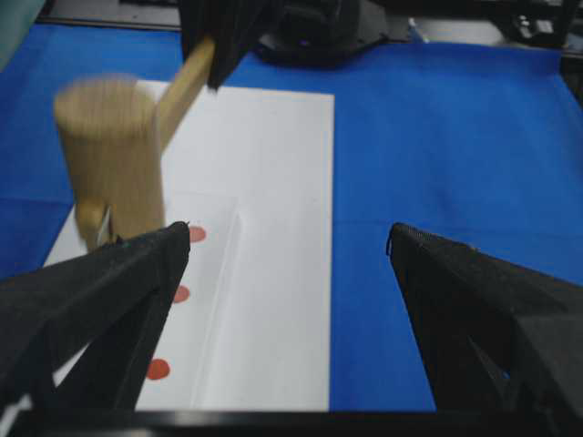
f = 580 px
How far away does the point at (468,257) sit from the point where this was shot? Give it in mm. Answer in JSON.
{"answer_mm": 126}
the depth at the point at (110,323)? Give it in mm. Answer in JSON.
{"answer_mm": 115}
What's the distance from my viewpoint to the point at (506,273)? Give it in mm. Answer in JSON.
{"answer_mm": 113}
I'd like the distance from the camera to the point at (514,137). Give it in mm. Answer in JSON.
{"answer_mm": 621}
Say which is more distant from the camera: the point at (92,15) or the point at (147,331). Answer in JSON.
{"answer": "point at (92,15)"}
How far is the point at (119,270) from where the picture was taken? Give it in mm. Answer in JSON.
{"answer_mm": 119}
